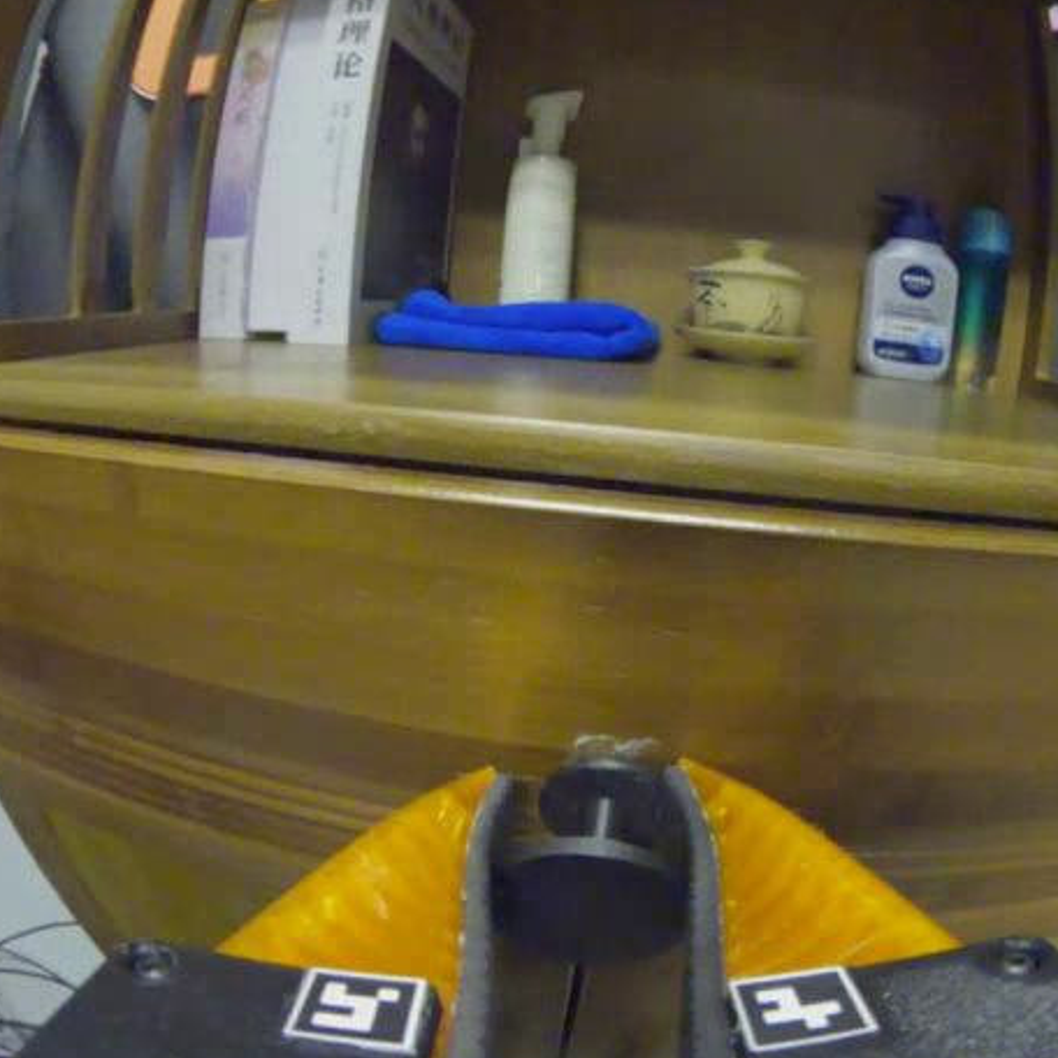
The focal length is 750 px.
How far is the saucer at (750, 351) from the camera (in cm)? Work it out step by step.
Actual span: about 7.0 cm
Edges: (688, 339), (806, 353)
Apparent span = sqrt((806 - 688)^2 + (353 - 339)^2) = 119 px
Distance from the camera = focal length * actual span / apparent span = 750 * 7.0 / 119 = 44.1 cm
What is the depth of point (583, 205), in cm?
48.3
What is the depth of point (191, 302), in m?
0.370
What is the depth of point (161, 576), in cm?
15.6
